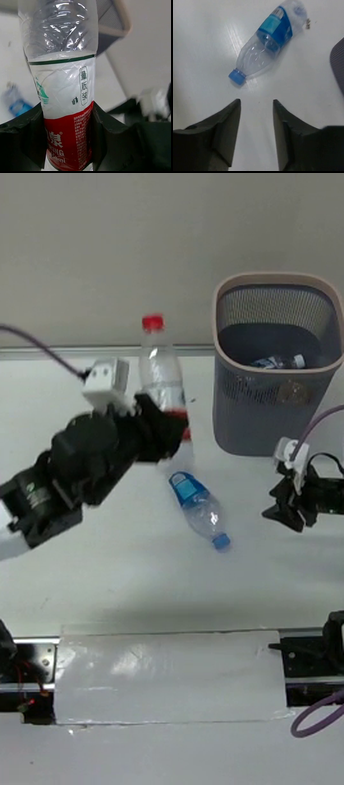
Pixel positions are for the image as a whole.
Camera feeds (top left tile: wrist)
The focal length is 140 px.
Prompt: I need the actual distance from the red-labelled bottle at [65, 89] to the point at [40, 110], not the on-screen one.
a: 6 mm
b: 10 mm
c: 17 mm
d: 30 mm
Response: d

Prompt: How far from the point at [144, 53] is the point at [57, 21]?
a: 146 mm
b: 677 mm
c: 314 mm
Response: b

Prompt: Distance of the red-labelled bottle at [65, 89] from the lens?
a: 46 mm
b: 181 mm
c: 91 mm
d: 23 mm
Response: c

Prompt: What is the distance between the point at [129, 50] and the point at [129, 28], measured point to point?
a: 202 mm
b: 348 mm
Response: b

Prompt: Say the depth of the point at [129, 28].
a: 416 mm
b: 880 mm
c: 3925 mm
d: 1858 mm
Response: a

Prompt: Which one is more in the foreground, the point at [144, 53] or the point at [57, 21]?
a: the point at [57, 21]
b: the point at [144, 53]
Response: a

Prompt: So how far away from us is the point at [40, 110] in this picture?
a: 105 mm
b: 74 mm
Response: a

